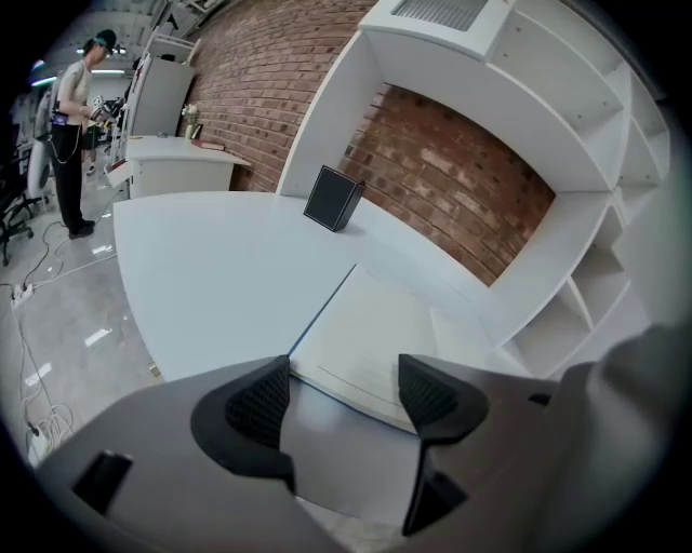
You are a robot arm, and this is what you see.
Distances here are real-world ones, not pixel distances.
Checking: how far is point (467, 194) from point (248, 194)?

Approximately 67 centimetres.

Checking: how far is point (351, 162) from point (371, 214)?

Approximately 25 centimetres.

Checking: how far is point (387, 309) from point (481, 348)?

Approximately 26 centimetres.

Ranking point (387, 309) and point (351, 162) by distance from the camera, which comes out farther?

Point (351, 162).

Is the distance from the camera to point (371, 214) smaller than the distance from the camera to point (481, 348)? (yes/no)

No.

distance from camera to point (467, 194)?

Approximately 46 centimetres.

depth from camera for point (366, 163)

Approximately 56 centimetres.

